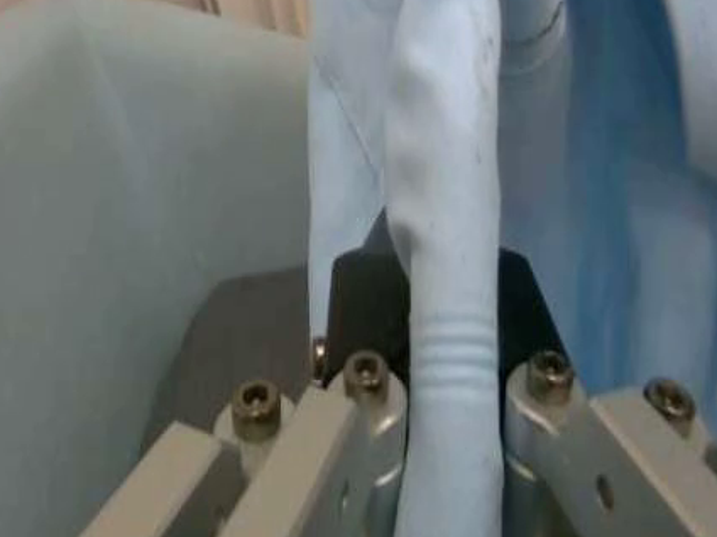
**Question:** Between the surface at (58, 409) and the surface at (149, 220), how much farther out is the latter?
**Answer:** The surface at (149, 220) is 17.0 centimeters farther back.

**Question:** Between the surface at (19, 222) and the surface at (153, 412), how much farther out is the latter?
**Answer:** The surface at (153, 412) is 20.6 centimeters farther back.

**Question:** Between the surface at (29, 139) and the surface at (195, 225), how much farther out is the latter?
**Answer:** The surface at (195, 225) is 21.1 centimeters farther back.

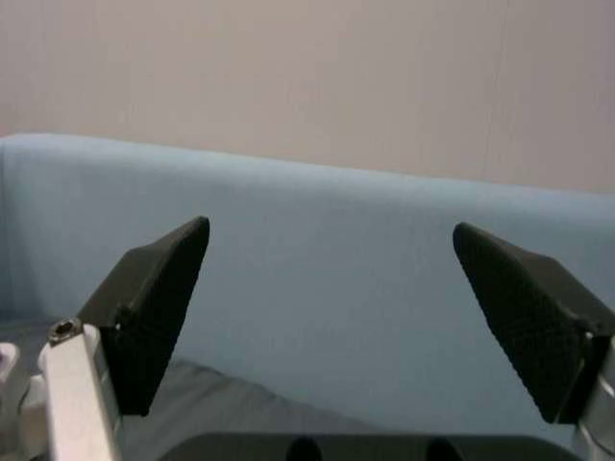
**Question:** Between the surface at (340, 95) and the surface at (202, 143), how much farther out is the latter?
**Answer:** The surface at (202, 143) is 9.7 centimeters farther back.

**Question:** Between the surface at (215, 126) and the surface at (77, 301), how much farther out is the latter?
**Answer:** The surface at (77, 301) is 11.0 centimeters farther back.

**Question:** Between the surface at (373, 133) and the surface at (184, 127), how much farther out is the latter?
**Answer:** The surface at (184, 127) is 10.8 centimeters farther back.

